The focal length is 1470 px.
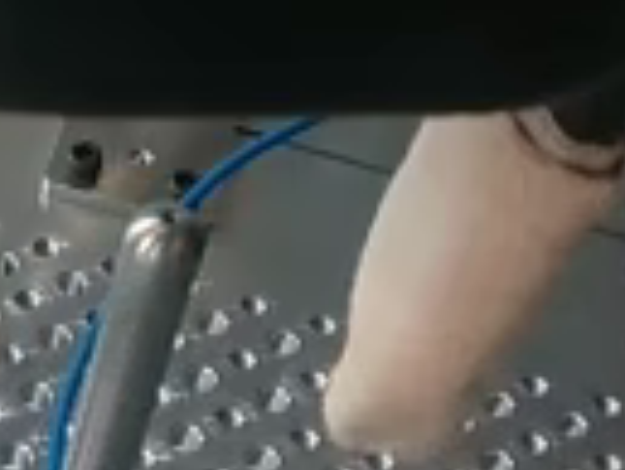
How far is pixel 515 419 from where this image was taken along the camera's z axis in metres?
0.409

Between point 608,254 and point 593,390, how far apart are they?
55mm

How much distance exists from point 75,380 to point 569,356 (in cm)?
21.0

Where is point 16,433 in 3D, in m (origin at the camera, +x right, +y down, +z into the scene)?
(-0.074, 0.050, 0.363)

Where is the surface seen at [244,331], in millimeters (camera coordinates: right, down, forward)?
(-18, 27, 405)

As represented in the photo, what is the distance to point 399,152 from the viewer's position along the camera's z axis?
0.471m

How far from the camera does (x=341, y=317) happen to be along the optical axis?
1.370ft

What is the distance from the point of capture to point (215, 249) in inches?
16.63

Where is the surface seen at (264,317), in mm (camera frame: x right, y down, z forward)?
(-13, 23, 409)

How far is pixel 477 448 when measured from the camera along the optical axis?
0.398m

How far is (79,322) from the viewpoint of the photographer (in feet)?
1.286

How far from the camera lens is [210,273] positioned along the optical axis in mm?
415

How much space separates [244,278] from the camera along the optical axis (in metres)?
0.418

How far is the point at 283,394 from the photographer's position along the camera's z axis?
0.396 meters

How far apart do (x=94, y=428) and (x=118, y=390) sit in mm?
13
